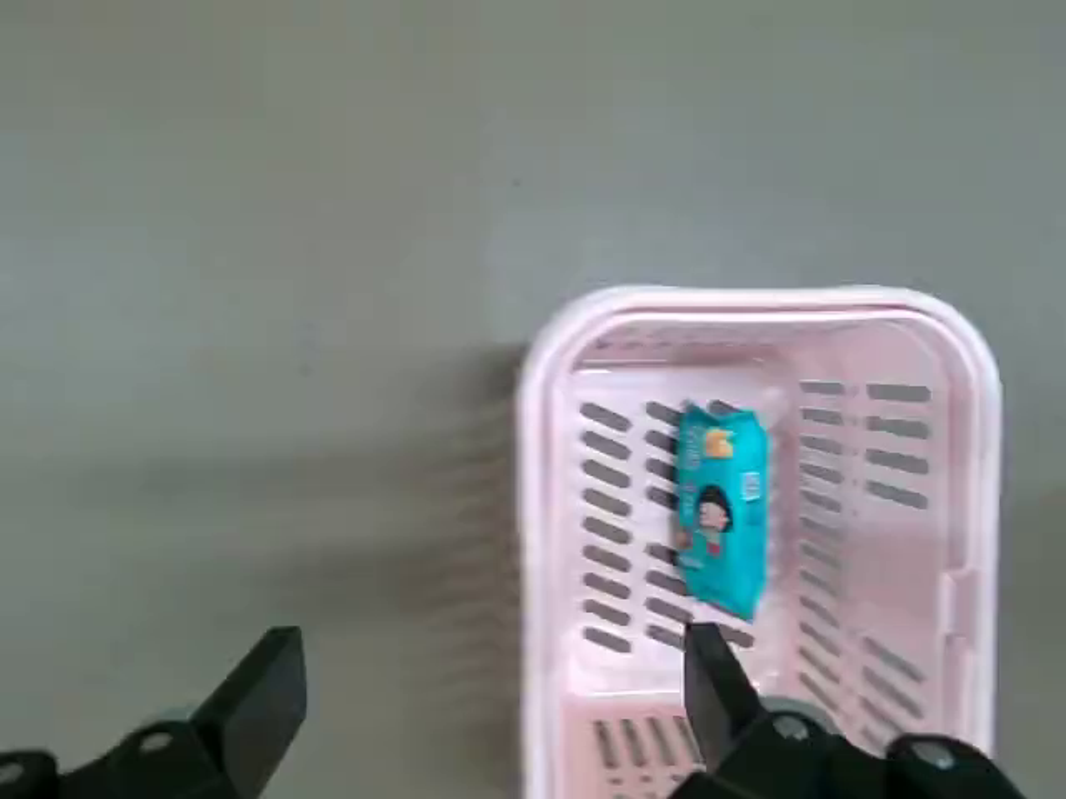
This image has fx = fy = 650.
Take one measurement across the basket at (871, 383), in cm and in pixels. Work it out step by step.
Real span ≈ 20.1 cm
Edges: (523, 543), (996, 543)
Apparent span = 996 - 523 = 473 px
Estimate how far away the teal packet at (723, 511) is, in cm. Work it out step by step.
Real span ≈ 5.0 cm
Edges: (679, 511), (765, 512)
Apparent span = sqrt((765 - 679)^2 + (512 - 511)^2) = 86 px
Depth = focal length * real span / apparent span = 650 * 5.0 / 86 = 37.8 cm
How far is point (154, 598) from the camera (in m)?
0.396
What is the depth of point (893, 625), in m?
0.317
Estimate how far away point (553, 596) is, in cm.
26.4
